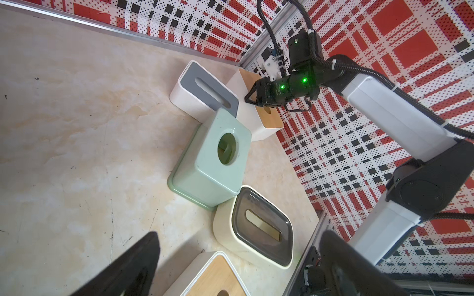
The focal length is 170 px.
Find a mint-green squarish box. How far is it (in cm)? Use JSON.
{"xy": [206, 177], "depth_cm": 29.2}
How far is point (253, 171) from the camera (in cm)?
52.6
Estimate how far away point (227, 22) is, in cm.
59.2
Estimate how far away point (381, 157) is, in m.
0.569
